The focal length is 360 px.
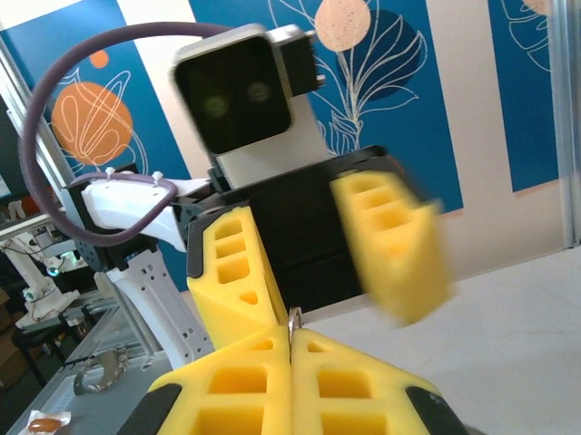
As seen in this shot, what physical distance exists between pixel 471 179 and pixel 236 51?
74.1cm

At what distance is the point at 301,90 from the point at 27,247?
1104mm

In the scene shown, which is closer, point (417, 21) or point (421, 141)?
point (417, 21)

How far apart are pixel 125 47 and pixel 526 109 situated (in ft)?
2.59

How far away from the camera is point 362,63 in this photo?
0.68 metres

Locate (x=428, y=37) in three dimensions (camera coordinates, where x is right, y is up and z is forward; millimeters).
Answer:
(263, 340, 667)

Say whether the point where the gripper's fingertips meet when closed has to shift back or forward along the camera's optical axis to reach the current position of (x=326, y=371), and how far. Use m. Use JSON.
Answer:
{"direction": "back", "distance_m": 0.023}

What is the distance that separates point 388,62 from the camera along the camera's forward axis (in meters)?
0.68

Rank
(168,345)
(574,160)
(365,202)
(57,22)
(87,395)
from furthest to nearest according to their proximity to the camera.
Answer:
(87,395) → (574,160) → (57,22) → (168,345) → (365,202)

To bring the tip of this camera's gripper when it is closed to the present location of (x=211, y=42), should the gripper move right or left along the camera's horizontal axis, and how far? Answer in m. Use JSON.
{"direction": "left", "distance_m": 0.031}

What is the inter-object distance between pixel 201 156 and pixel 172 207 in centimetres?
43.7

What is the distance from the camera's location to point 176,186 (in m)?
0.36

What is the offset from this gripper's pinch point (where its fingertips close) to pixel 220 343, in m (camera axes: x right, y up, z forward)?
(-0.023, -0.006, 0.017)

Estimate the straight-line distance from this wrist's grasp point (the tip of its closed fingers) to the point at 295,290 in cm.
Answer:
7.7

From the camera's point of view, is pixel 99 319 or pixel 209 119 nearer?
pixel 209 119

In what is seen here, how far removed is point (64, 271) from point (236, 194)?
4.249ft

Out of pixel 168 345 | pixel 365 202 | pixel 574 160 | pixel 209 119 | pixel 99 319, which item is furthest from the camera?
pixel 99 319

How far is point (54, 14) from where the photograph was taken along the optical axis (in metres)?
0.65

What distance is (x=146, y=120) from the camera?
70.7 cm

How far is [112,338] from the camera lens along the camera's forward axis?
38.72 inches

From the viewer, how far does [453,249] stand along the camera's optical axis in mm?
807

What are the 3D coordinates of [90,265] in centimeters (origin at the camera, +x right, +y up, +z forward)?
(-25.8, -6.2, 46.1)

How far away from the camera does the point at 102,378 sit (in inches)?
32.01

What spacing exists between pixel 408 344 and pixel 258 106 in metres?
0.60

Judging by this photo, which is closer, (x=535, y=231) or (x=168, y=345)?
(x=168, y=345)

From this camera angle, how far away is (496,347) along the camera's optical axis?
0.57 metres

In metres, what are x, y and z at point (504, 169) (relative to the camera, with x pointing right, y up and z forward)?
(0.456, 0.101, 0.749)
